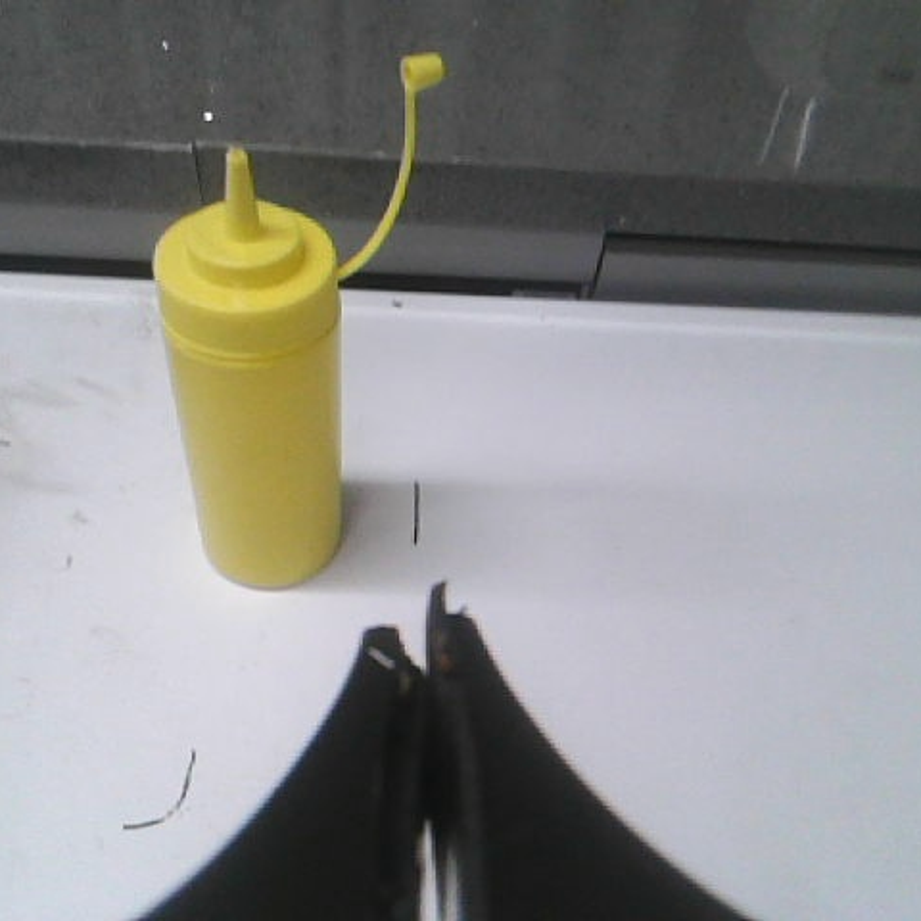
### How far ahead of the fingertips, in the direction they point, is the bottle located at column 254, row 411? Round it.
~21 centimetres

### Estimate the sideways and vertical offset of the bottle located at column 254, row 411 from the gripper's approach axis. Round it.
left by 6 centimetres / down by 3 centimetres

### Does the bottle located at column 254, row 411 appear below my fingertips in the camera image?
no

